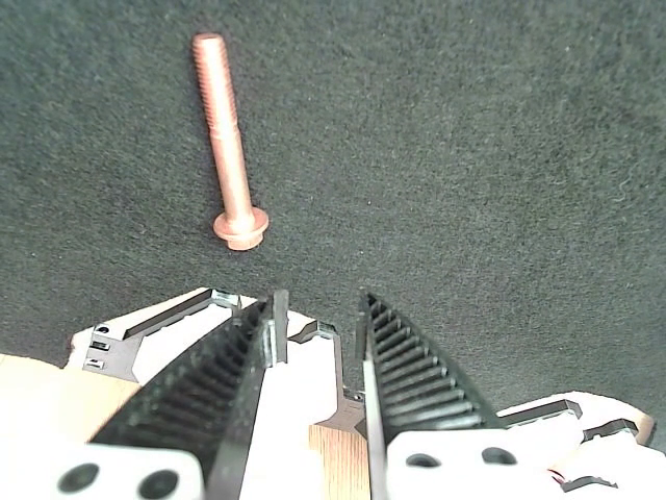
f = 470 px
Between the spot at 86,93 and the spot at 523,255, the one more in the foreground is the spot at 86,93.
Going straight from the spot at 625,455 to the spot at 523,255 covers 0.175m.
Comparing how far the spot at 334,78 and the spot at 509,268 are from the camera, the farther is the spot at 509,268.
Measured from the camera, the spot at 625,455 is 0.274m away.
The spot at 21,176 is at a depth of 0.180m.
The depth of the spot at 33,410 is 0.276m.
